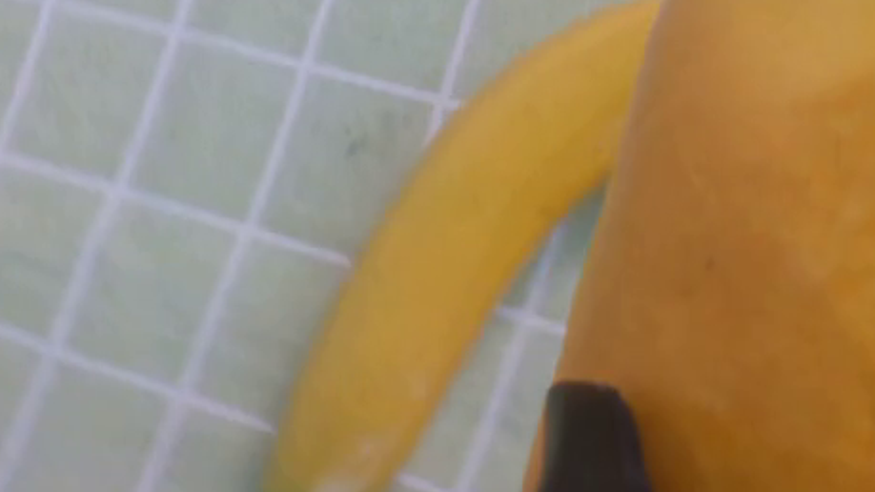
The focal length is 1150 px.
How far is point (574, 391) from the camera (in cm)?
11.0
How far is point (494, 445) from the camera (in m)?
0.287
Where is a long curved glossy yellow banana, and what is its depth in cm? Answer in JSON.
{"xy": [527, 149], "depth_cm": 26.0}
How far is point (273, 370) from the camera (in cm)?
30.3
